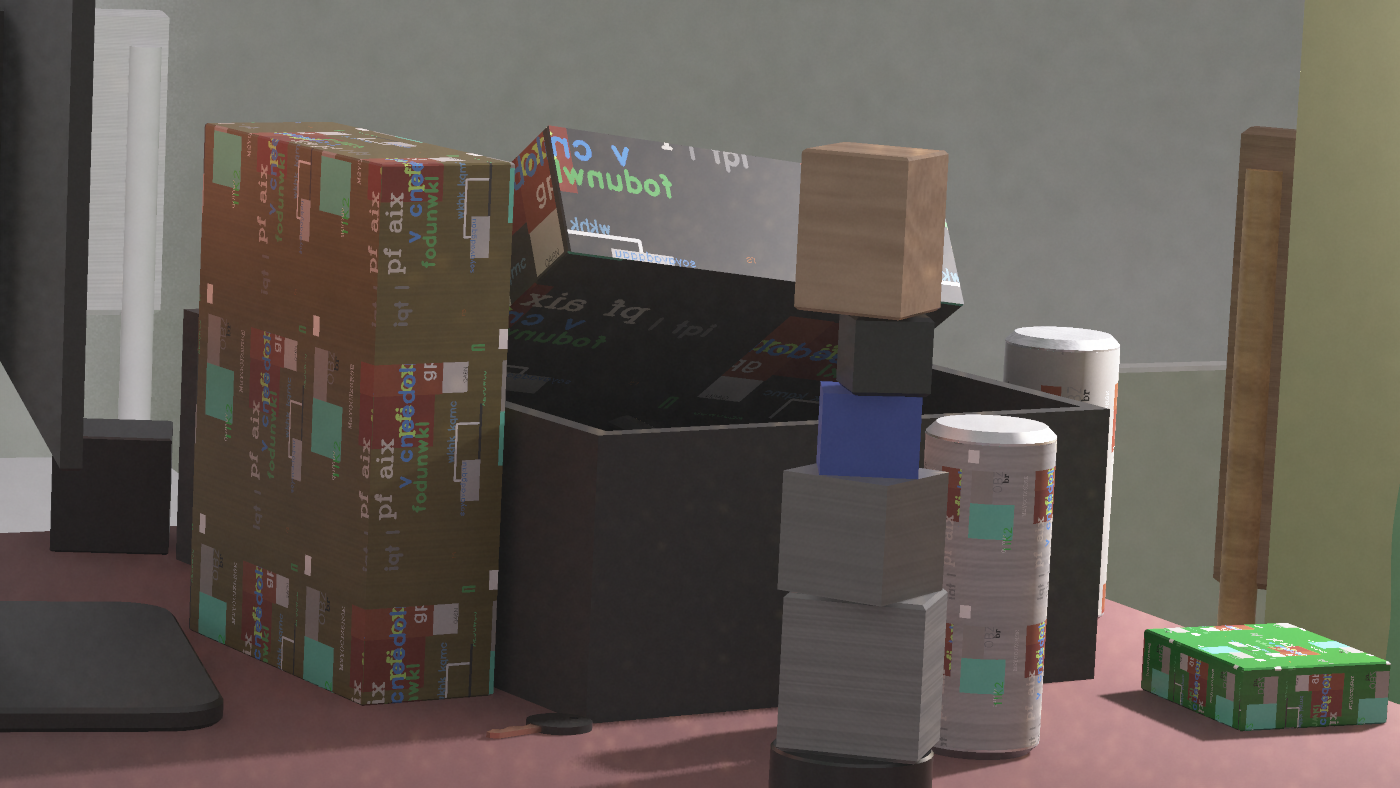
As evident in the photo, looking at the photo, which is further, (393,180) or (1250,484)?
(1250,484)

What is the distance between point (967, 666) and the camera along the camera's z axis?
1.95m

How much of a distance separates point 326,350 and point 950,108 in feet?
9.54

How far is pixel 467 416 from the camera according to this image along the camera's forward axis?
200.5cm

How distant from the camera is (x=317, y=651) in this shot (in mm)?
2032

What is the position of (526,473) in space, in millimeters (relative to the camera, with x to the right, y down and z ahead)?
(-72, 33, 2019)

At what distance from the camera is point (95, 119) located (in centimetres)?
415.3

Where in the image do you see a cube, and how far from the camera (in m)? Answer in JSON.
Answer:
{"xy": [862, 535], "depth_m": 1.627}

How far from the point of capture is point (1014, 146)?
16.112 ft

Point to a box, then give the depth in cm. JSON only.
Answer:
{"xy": [351, 407], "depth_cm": 199.7}

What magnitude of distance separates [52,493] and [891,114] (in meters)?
2.63

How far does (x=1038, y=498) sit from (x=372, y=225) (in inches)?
11.53

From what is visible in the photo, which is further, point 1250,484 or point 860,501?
point 1250,484

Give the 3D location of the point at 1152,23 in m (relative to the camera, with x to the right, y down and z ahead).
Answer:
(0.461, -0.378, 4.939)

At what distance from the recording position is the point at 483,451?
79.19 inches

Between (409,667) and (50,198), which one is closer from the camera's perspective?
(50,198)

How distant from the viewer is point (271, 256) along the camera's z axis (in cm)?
205.4

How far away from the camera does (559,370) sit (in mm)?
2153

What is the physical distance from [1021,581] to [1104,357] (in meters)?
0.30
